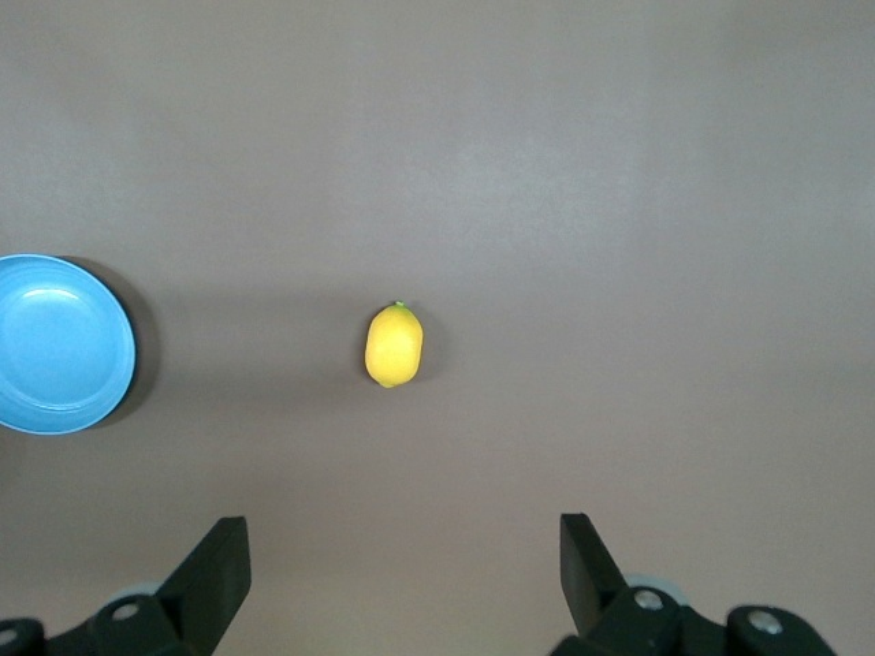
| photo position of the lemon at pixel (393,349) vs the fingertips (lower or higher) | Higher |
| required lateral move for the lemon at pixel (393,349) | Left |
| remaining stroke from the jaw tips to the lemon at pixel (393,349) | 38.2 centimeters |
